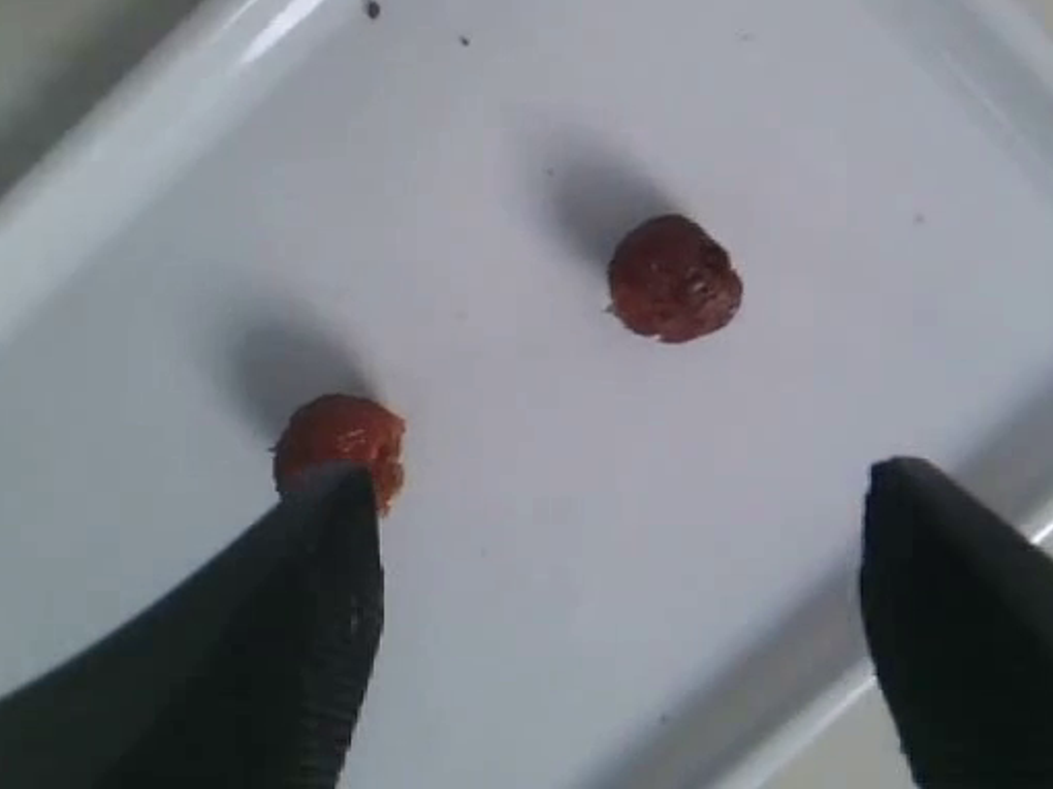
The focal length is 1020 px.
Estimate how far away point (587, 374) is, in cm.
21.8
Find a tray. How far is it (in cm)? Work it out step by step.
Position in the image: (653, 5)
Edge pixels: (187, 23), (818, 727)
Size in the image = sqrt((818 - 187)**2 + (727 - 23)**2) = 945 px
True size ~ 20.1 cm
Depth = focal length * true size / size in the image = 1020 * 20.1 / 945 = 21.7 cm
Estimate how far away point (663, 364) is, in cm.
21.9
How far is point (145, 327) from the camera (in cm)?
21.9
